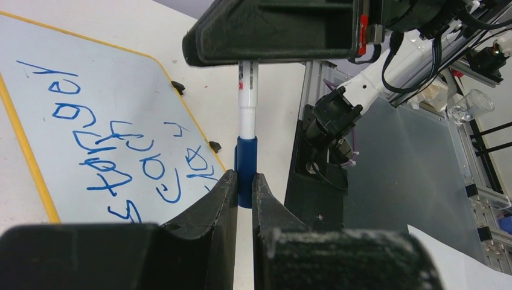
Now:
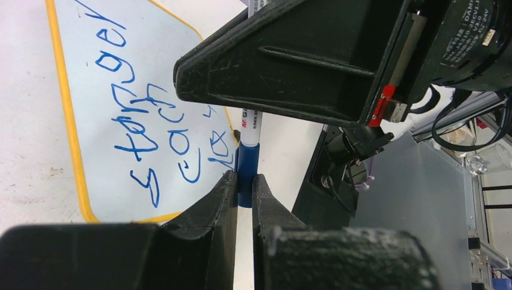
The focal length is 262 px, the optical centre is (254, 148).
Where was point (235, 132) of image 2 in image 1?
[211, 144]
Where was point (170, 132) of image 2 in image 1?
[142, 161]
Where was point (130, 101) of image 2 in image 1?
[95, 142]
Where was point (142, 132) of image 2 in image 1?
[113, 168]
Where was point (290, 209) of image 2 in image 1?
[284, 205]
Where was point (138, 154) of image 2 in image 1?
[113, 189]
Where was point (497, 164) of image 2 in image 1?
[477, 108]
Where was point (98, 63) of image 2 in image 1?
[55, 115]
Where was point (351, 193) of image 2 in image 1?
[339, 173]
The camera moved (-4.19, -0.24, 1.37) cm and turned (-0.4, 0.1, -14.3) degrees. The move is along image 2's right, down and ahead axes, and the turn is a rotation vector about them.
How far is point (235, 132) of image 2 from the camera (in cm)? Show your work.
Same point in image 1: (211, 144)
Lens distortion: small
With the camera's turn undone = (211, 144) rotated by (0.4, -0.1, 14.3) degrees = (213, 132)
Parallax in x = 213 − 235 = -22 px
Pixels from centre = 213 − 254 = -41 px
Depth = (focal length × move right − pixels from centre × move ahead) / parallax = (262 × (-4.19) − (-41) × 1.37) / (-22) = (-1097.78 − (-56.17)) / (-22) = -1041.61 / (-22) = 47.3 cm
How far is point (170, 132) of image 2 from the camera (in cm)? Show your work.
Same point in image 1: (142, 161)
Lens distortion: small
With the camera's turn undone = (142, 161) rotated by (0.4, -0.1, 14.3) degrees = (142, 131)
Parallax in x = 142 − 170 = -28 px
Pixels from centre = 142 − 254 = -112 px
Depth = (focal length × move right − pixels from centre × move ahead) / parallax = (262 × (-4.19) − (-112) × 1.37) / (-28) = (-1097.78 − (-153.44)) / (-28) = -944.34 / (-28) = 33.7 cm
